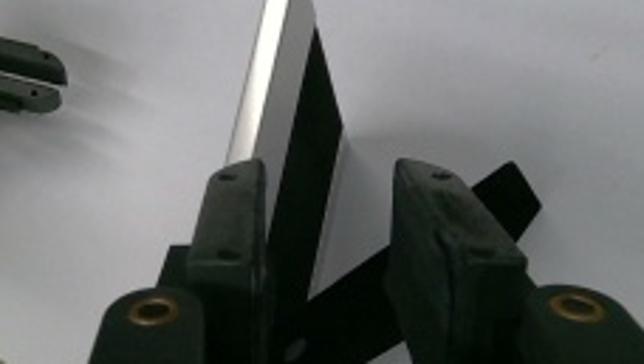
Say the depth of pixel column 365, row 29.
about 30.7cm
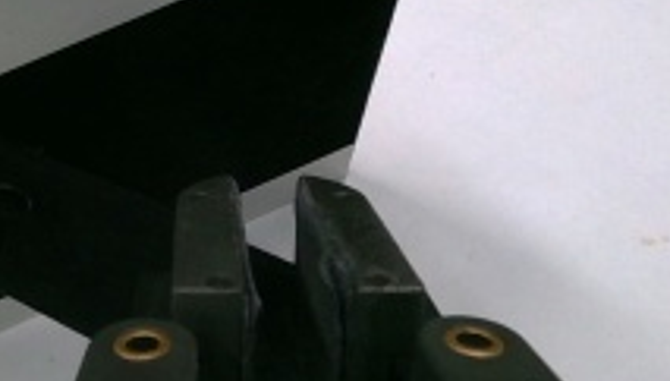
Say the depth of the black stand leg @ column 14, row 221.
about 12.9cm
